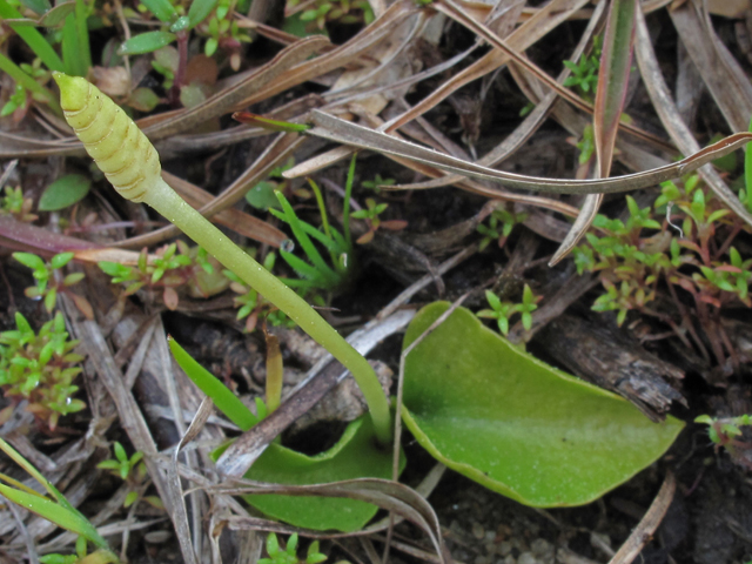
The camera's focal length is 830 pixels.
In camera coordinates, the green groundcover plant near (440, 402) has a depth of 7.1 cm.
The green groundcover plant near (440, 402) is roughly 2.0 cm across.
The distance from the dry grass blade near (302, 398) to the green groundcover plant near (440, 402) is 1.2 cm.
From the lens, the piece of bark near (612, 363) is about 6.7 cm away.
